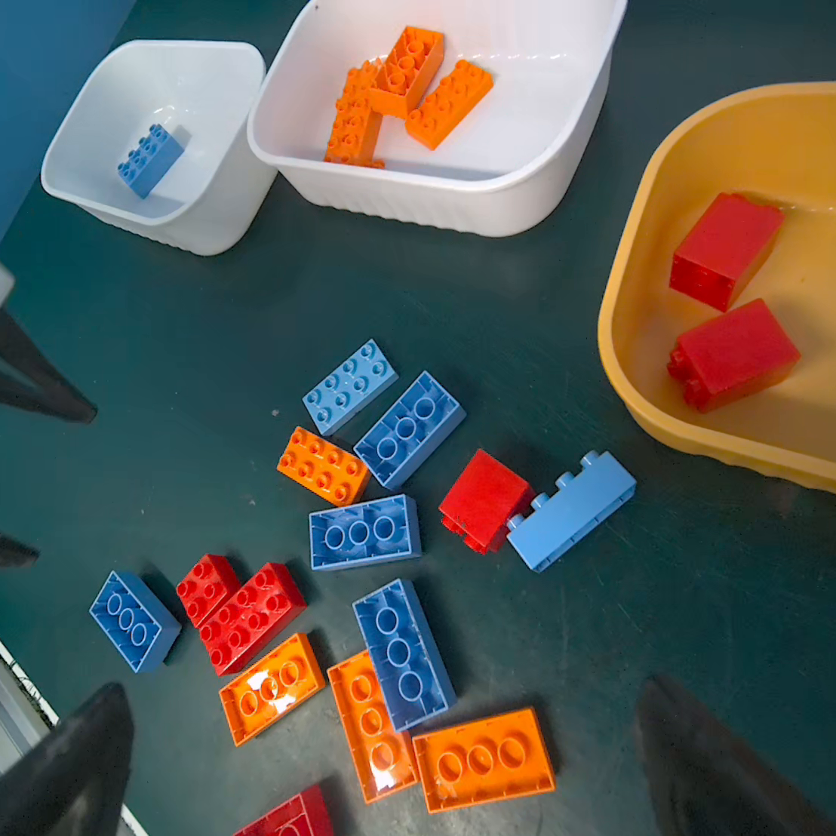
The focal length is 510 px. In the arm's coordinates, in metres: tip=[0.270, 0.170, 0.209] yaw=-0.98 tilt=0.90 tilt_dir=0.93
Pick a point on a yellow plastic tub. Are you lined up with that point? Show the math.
Yellow plastic tub: pixel (631, 259)
Spot straight below the gripper: (515, 673)
Error right in the picture ≈ 0.080 m
Error up in the picture ≈ 0.177 m
Picture right, in the arm's axes = (cos(yaw), sin(yaw)) = (cos(-0.98), sin(-0.98)) = (0.557, -0.830)
Picture up, in the arm's axes = (-sin(yaw), cos(yaw)) = (0.830, 0.557)
Move = error right × picture right + error up × picture up = 0.080 × (0.557, -0.830) + 0.177 × (0.830, 0.557) = (0.191, 0.032) m
New position = tip + move = (0.270, 0.170) + (0.191, 0.032) = (0.461, 0.202) m
Length of the move = √(0.191² + 0.032²) = 0.194 m
Lined up (within 0.02 m)? 0.194 ≥ 0.02, so no
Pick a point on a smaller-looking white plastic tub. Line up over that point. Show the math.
Smaller-looking white plastic tub: pixel (209, 227)
Spot straight below the gripper: (515, 673)
Error right in the picture ≈ -0.205 m
Error up in the picture ≈ 0.307 m
Picture right, in the arm's axes = (cos(yaw), sin(yaw)) = (cos(-0.98), sin(-0.98)) = (0.557, -0.830)
Picture up, in the arm's axes = (-sin(yaw), cos(yaw)) = (0.830, 0.557)
Move = error right × picture right + error up × picture up = -0.205 × (0.557, -0.830) + 0.307 × (0.830, 0.557) = (0.141, 0.341) m
New position = tip + move = (0.270, 0.170) + (0.141, 0.341) = (0.411, 0.511) m
Length of the move = √(0.141² + 0.341²) = 0.369 m
Lined up before moving (within 0.02 m)? 0.369 ≥ 0.02, so no
